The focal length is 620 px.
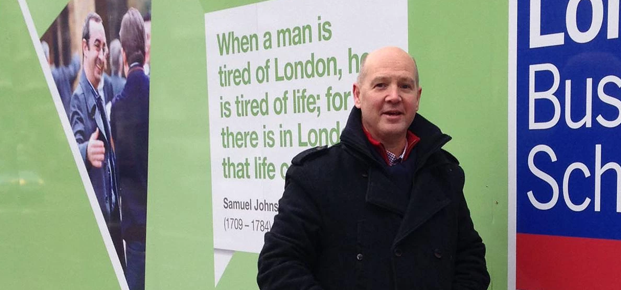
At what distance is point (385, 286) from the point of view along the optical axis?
58.3 inches

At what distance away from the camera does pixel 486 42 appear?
188 centimetres

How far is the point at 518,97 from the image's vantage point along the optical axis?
5.98 ft

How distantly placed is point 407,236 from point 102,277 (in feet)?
7.88

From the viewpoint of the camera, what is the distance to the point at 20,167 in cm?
395

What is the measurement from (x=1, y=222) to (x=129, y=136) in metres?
1.51

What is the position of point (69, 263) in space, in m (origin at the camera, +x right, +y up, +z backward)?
(-1.35, -0.67, -3.62)

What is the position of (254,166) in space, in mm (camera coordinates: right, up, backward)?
(-227, -89, -2598)

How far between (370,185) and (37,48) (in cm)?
291

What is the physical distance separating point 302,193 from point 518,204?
72 centimetres

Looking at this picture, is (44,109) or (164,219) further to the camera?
(44,109)

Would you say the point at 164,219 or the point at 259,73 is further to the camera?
the point at 164,219

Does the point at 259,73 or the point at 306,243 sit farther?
the point at 259,73

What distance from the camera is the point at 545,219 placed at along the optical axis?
1804 millimetres

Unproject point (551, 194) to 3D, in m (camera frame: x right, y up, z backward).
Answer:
(0.71, -0.14, -1.78)

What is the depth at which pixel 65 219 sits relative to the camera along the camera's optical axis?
3636 mm

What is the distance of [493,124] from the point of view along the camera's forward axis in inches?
74.5

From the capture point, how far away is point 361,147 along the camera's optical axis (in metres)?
1.50

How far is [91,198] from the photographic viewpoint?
3449 millimetres

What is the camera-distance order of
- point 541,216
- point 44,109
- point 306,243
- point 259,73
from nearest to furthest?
point 306,243 < point 541,216 < point 259,73 < point 44,109

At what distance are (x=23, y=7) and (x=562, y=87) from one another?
3.21m

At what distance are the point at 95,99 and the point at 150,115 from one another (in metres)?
0.50

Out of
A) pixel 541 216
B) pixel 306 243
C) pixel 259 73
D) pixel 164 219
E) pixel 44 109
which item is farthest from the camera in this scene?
pixel 44 109
